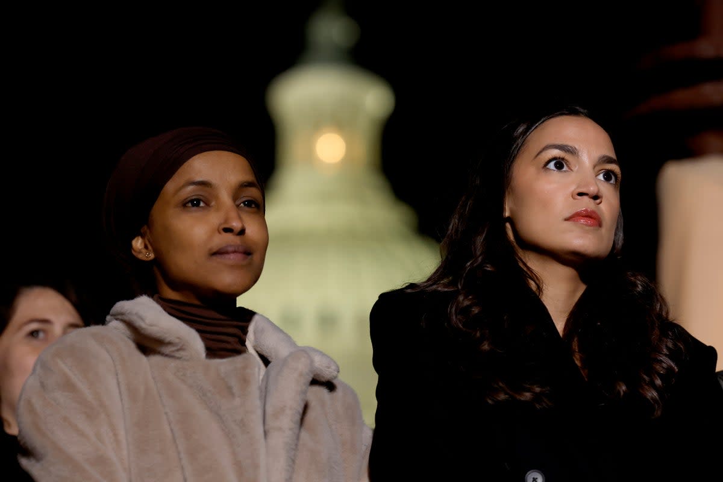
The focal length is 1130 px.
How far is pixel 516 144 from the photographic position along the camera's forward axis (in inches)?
133

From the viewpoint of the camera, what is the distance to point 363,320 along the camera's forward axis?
2298 centimetres

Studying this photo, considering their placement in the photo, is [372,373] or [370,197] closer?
[372,373]

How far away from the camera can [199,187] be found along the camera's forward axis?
3.24 meters

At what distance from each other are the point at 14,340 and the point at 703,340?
246cm

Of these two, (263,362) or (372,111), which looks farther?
(372,111)

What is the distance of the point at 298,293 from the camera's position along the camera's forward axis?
23.4 metres

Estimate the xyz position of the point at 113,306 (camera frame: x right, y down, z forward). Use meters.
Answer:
(-0.70, 0.18, 3.18)

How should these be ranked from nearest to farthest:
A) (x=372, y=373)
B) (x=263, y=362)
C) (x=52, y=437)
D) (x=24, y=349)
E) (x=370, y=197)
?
(x=52, y=437), (x=263, y=362), (x=24, y=349), (x=372, y=373), (x=370, y=197)

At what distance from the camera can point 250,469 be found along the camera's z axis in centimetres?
299

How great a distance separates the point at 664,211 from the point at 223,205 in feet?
6.11

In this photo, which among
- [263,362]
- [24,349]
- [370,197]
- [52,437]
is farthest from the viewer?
[370,197]

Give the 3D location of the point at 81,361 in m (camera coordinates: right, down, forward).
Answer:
(-0.74, 0.32, 2.97)

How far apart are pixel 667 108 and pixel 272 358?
6.27 ft

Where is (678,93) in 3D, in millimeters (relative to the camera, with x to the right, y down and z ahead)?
(1190, -556, 4250)

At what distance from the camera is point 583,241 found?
3141 mm

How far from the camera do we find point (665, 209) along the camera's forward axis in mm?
4273

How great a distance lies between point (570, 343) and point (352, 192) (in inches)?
829

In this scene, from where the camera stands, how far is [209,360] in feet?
10.4

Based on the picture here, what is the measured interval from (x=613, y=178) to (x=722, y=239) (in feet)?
3.36

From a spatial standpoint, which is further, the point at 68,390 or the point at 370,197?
the point at 370,197

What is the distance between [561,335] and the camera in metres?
3.25

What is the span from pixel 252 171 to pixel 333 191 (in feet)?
68.3
